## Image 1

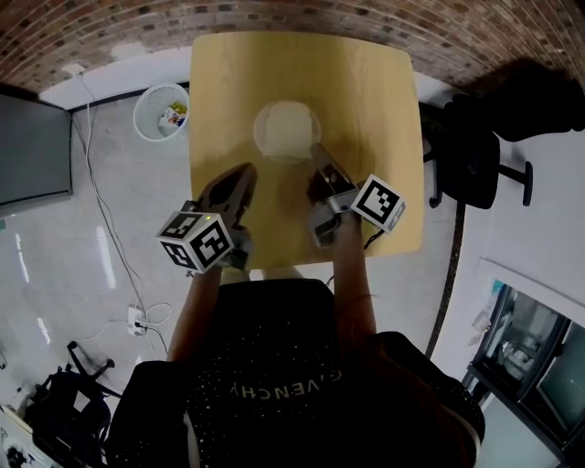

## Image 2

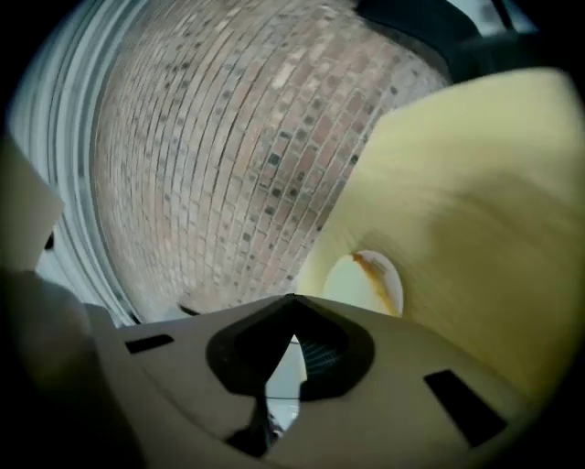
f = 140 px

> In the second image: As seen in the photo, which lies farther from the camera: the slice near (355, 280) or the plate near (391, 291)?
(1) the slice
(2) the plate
1
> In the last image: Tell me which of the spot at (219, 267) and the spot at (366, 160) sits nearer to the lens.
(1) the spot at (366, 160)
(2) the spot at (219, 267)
1
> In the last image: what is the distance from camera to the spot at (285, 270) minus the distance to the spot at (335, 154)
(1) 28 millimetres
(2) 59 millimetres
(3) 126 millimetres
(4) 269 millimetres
4
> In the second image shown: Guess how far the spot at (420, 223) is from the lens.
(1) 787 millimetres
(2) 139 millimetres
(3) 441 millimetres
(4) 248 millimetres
2
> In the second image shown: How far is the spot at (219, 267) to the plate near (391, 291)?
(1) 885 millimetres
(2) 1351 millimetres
1
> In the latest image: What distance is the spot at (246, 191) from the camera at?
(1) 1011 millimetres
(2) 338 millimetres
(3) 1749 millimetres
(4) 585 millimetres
4
